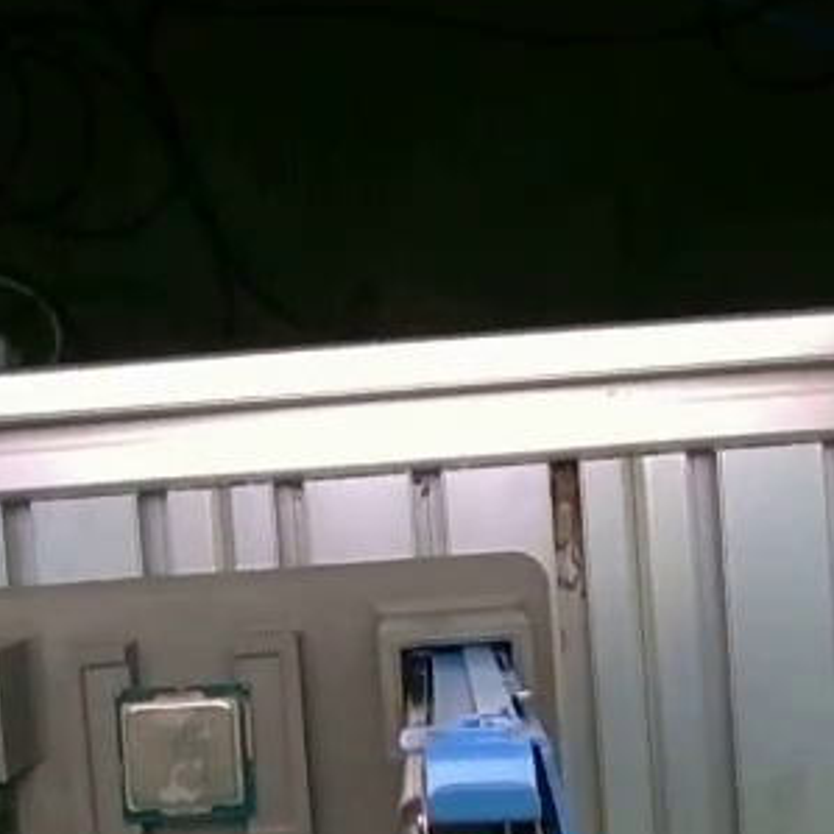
Does the processor chip @ [185, 740] have a width larger than 7 cm?
a. Yes b. No

b

Estimate how far from the lens the processor chip @ [185, 740] is.
a. 30.0 cm b. 4.2 cm c. 8.1 cm d. 15.6 cm

a

